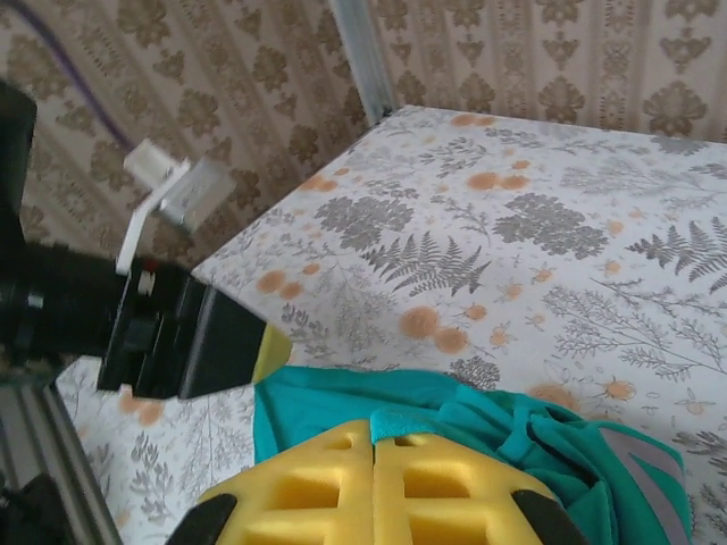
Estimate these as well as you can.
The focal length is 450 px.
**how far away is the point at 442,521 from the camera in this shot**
about 59 millimetres

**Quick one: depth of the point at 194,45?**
about 619 millimetres

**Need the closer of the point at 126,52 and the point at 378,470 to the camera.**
the point at 378,470

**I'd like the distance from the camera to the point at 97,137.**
about 574 millimetres

